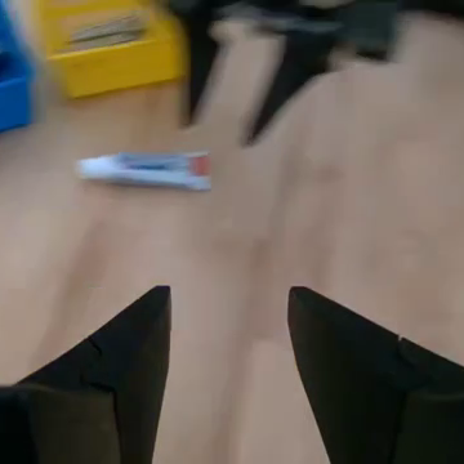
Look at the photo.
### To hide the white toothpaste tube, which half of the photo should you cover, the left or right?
left

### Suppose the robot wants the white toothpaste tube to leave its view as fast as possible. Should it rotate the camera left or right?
right

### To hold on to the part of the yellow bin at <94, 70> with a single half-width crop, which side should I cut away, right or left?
right

